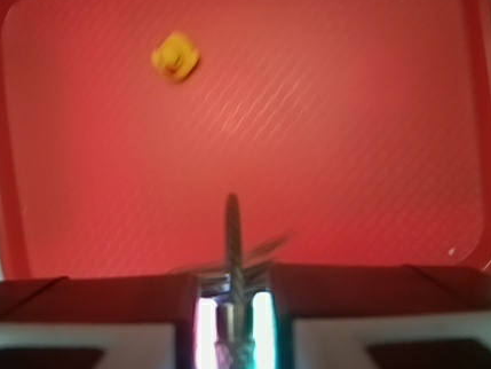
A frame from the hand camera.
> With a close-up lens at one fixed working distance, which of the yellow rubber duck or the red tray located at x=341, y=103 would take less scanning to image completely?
the yellow rubber duck
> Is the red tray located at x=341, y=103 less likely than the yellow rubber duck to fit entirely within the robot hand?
yes
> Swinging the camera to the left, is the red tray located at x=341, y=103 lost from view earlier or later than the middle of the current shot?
earlier
